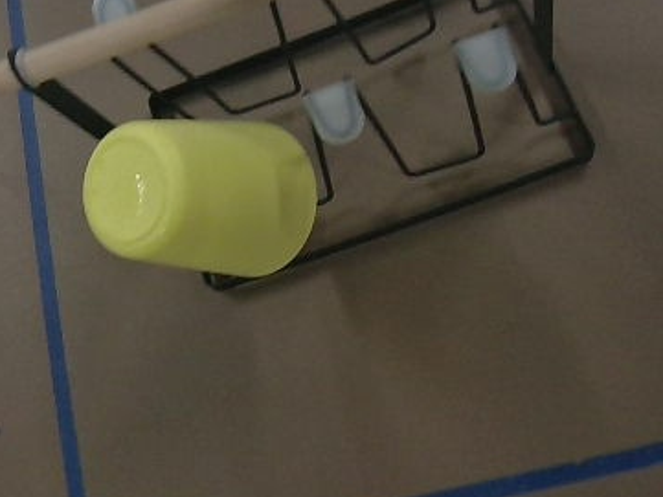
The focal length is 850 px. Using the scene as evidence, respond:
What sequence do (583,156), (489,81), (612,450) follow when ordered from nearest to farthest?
(489,81) < (612,450) < (583,156)

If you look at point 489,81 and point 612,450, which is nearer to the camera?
point 489,81

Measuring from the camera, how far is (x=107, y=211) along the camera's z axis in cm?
34.4

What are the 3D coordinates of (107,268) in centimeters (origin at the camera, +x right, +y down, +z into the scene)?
(-13.5, 1.2, 51.3)

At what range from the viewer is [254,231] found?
1.219 feet

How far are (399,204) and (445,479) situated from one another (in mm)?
148

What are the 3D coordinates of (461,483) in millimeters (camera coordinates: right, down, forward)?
(67, 120, 447)

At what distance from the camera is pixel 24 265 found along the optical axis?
1.721ft

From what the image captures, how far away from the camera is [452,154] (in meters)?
0.481

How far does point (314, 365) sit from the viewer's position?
475mm

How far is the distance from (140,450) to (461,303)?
198mm

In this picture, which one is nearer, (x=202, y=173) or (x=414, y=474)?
(x=202, y=173)

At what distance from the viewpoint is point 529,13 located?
0.491 metres

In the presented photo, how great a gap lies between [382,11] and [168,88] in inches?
5.53

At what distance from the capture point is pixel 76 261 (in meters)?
0.518

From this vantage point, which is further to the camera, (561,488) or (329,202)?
(329,202)

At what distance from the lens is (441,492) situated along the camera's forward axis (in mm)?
448

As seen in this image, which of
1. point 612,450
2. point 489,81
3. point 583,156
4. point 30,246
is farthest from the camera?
point 30,246

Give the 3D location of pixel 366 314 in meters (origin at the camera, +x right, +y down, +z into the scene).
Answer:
(0.019, 0.036, 0.475)

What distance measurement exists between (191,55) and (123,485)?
10.25 inches

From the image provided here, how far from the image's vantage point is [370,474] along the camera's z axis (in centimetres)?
45.8

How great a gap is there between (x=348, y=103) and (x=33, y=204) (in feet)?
0.908

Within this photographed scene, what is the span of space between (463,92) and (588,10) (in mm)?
86
